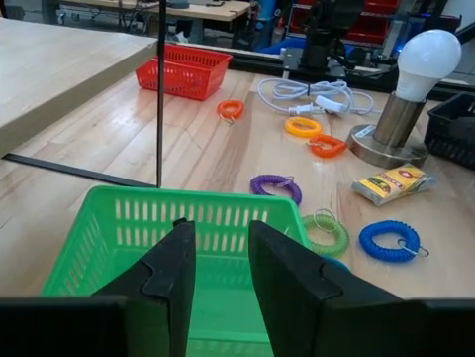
To close the sideways distance to the yellow printed packet at (402,181), should the arm shift right or left as seen by the wrist camera? Return JSON.
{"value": "right"}

If the arm reached for the image centre instead of the green basket at (125,218), which way would it be off from the green basket at (125,218), left or right? Return JSON.
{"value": "right"}

Using the usual image convention with the origin at the top-left corner, which has a greater row index: the blue coil at (397,256) or the yellow printed packet at (402,181)? Return JSON.
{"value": "the blue coil"}

If the camera image were accidentally flipped horizontally once, which side of the gripper would the yellow printed packet at (402,181) be on, right or left? Return JSON.
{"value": "left"}

To slide the blue coil at (397,256) toward the centre of the photo, which side of it should you push on, left or right? Return JSON.
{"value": "right"}

